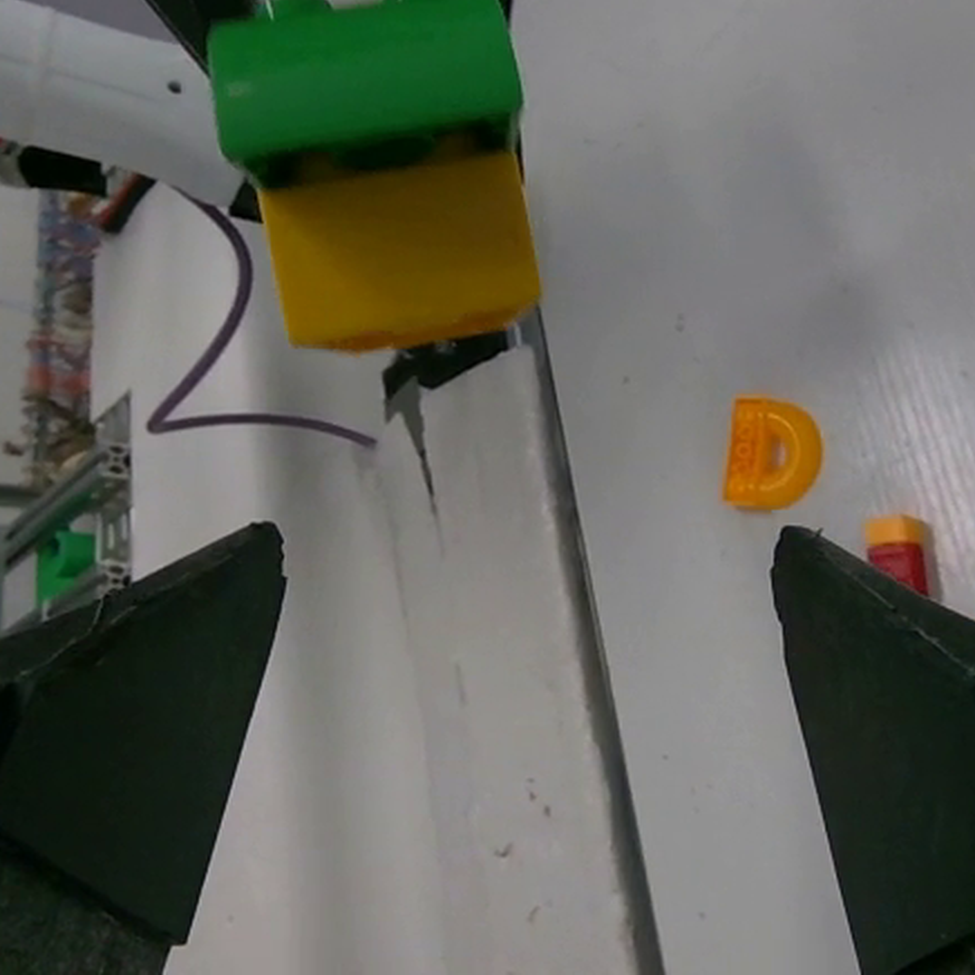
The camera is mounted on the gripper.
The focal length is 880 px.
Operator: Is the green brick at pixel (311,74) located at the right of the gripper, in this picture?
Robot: no
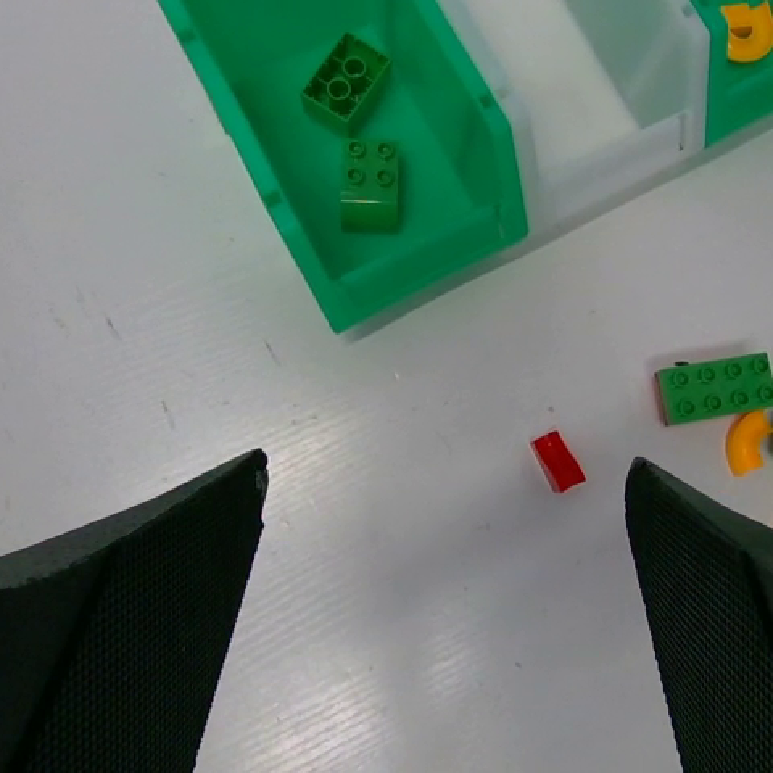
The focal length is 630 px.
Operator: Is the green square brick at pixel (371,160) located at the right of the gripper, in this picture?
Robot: no
